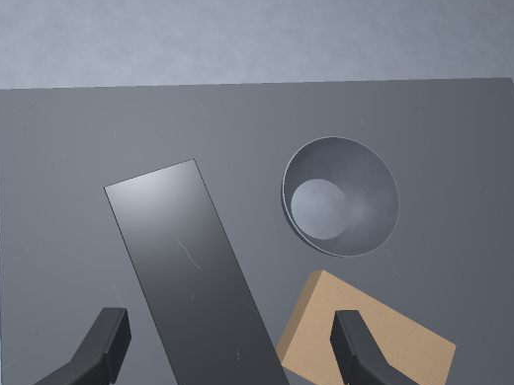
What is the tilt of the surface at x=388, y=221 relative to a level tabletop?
77 deg
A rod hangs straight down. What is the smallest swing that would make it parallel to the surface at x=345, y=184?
38 deg
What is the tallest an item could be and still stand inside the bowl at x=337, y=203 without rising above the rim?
0.062 meters
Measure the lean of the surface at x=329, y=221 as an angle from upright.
90 deg
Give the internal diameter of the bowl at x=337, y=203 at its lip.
0.145 meters
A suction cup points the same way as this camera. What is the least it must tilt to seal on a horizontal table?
23 deg
